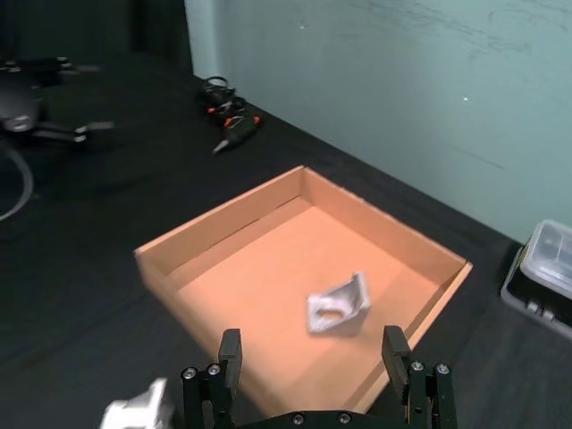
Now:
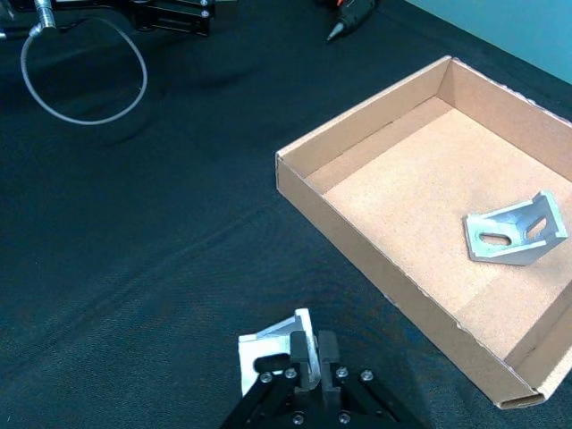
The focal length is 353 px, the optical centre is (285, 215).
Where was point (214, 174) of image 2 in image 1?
[87, 271]
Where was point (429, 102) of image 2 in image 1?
[293, 201]
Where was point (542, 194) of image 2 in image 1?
[356, 272]
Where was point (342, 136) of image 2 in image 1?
[205, 233]
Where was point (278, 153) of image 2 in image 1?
[135, 251]
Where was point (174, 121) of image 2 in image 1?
[61, 224]
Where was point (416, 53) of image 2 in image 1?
[288, 162]
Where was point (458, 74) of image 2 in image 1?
[309, 180]
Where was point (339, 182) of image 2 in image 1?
[202, 273]
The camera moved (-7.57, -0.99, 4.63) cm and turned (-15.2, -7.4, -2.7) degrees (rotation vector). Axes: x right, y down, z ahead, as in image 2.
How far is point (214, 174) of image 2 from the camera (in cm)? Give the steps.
Match in image 1: (87, 271)
Lens distortion: small
Corrected for the turn = (87, 271) rotated by (15.2, 7.4, 2.7) degrees = (144, 168)
Shift in x = 144 − 214 = -70 px
Pixels from centre = 144 − 285 = -141 px
Depth = (focal length × move right − pixels from centre × move ahead) / shift = (353 × (-7.57) − (-141) × 4.63) / (-70) = (-2672.21 − (-652.83)) / (-70) = -2019.38 / (-70) = 28.8 cm
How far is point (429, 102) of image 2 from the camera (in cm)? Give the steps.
Match in image 1: (293, 201)
Lens distortion: small
Corrected for the turn = (293, 201) rotated by (15.2, 7.4, 2.7) degrees = (344, 105)
Shift in x = 344 − 429 = -85 px
Pixels from centre = 344 − 285 = 59 px
Depth = (focal length × move right − pixels from centre × move ahead) / shift = (353 × (-7.57) − 59 × 4.63) / (-85) = (-2672.21 − 273.17) / (-85) = -2945.38 / (-85) = 34.7 cm
